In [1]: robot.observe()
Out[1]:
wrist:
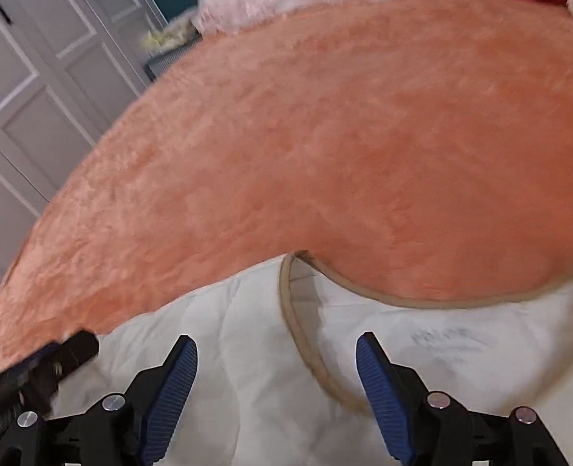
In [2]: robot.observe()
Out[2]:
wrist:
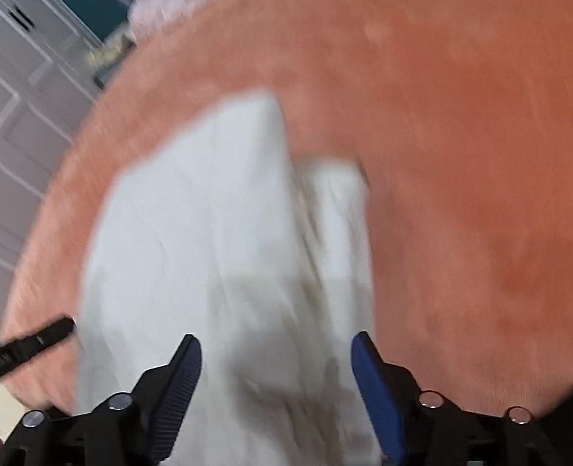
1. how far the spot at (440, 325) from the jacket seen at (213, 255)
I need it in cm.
16.9 cm.
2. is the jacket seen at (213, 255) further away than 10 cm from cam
Yes.
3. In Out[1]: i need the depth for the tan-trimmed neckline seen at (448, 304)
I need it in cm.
15.0 cm.
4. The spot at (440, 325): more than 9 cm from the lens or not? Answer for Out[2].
Yes.
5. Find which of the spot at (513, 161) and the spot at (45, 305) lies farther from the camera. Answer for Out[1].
The spot at (45, 305).
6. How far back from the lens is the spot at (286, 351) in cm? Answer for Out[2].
14.8 cm.
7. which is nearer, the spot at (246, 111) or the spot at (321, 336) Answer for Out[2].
The spot at (321, 336).
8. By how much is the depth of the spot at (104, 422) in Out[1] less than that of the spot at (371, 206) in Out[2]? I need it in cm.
22.9 cm.
